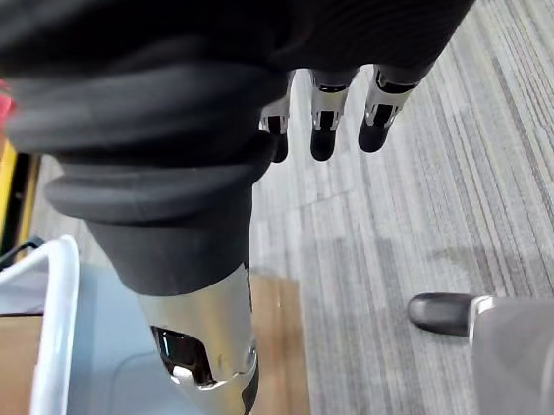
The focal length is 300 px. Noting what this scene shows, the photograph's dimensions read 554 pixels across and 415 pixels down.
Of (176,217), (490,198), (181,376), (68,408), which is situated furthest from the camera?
(490,198)

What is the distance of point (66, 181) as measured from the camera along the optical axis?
0.185 feet

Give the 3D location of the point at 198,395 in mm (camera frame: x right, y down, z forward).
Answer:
(-26, 62, 96)

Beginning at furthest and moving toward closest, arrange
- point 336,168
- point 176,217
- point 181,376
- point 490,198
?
point 336,168 → point 490,198 → point 181,376 → point 176,217

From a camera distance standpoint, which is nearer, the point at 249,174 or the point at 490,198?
the point at 249,174

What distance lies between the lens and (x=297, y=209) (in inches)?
30.38

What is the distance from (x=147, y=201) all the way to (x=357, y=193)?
668mm

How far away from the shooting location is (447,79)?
0.65 m

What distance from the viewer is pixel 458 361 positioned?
1.648 feet

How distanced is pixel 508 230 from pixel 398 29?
0.60 metres

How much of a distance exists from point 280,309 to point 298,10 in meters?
0.67

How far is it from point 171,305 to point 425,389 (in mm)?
616

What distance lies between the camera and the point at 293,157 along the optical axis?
0.82m

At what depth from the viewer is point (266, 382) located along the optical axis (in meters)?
0.56

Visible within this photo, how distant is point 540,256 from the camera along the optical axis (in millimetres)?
488

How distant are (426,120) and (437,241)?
0.27 m

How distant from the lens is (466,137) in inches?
23.61

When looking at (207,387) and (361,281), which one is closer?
(207,387)

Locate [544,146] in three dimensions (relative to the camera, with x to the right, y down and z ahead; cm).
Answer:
(47.2, -10.7, 52.8)

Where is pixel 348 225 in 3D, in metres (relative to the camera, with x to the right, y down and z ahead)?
(0.163, 0.041, 0.680)

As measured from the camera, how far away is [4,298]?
465mm

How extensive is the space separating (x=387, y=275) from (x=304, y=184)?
0.31 metres

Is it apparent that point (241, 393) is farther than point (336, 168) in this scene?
No
